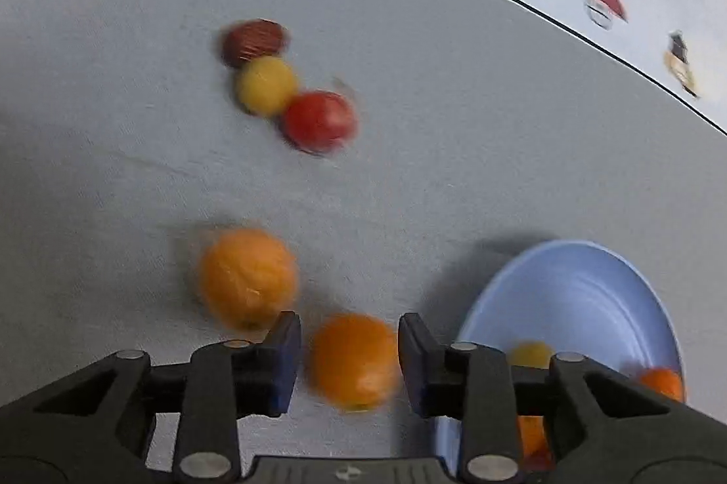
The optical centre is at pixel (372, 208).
Prompt: What translation vector, in cm, points from the camera to the dark red date? Axes: x right, y down, z forward.
Response: (-4.6, -7.8, 21.9)

